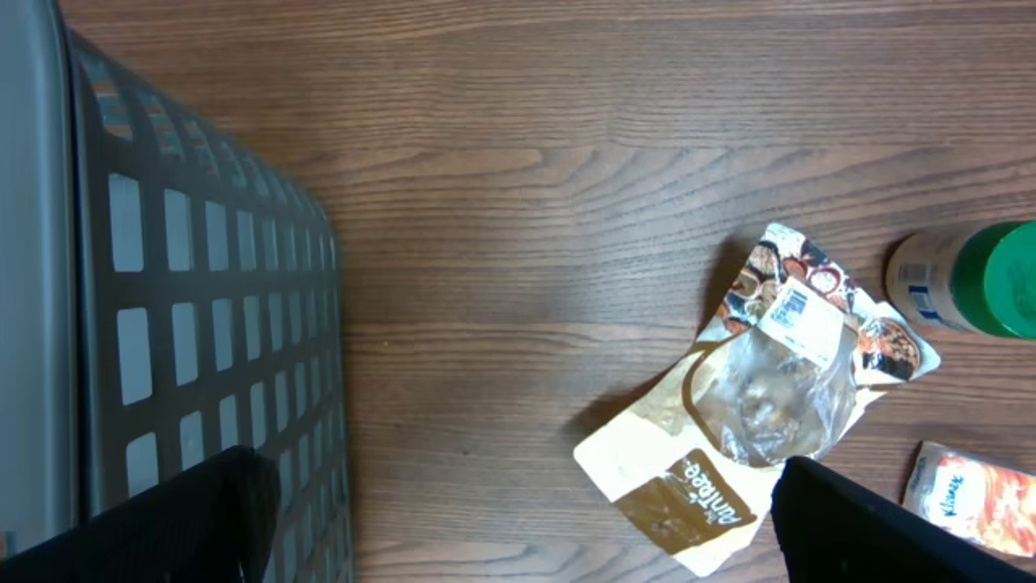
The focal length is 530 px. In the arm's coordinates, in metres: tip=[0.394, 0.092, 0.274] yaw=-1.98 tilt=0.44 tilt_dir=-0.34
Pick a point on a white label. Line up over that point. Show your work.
White label: at (800, 323)
Going straight down, the gripper lands at: (531, 333)
Gap right in the picture ≈ 0.165 m
Gap up in the picture ≈ 0.013 m
Picture right, in the arm's axes = (cos(yaw), sin(yaw)) = (cos(-1.98), sin(-1.98)) = (-0.398, -0.917)
Picture up, in the arm's axes = (-sin(yaw), cos(yaw)) = (0.917, -0.398)
Move = gap right × picture right + gap up × picture up = 0.165 × (-0.398, -0.917) + 0.013 × (0.917, -0.398) = (-0.054, -0.156) m
Target = tip + move = (0.394, 0.092) + (-0.054, -0.156) = (0.340, -0.064) m
Distance to move = √((-0.054)² + (-0.156)²) = 0.165 m
Lined up before moving (within 0.02 m)? 0.165 ≥ 0.02, so no
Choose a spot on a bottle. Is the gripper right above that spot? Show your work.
Bottle: at (962, 266)
Going straight down, the gripper lands at: (531, 333)
Gap right in the picture ≈ 0.242 m
Gap up in the picture ≈ 0.047 m
Picture right, in the arm's axes = (cos(yaw), sin(yaw)) = (cos(-1.98), sin(-1.98)) = (-0.398, -0.917)
Picture up, in the arm's axes = (-sin(yaw), cos(yaw)) = (0.917, -0.398)
Move = gap right × picture right + gap up × picture up = 0.242 × (-0.398, -0.917) + 0.047 × (0.917, -0.398) = (-0.053, -0.241) m
Target = tip + move = (0.394, 0.092) + (-0.053, -0.241) = (0.341, -0.149) m
Distance to move = √((-0.053)² + (-0.241)²) = 0.247 m
Lined up (within 0.02 m)? 0.247 ≥ 0.02, so no
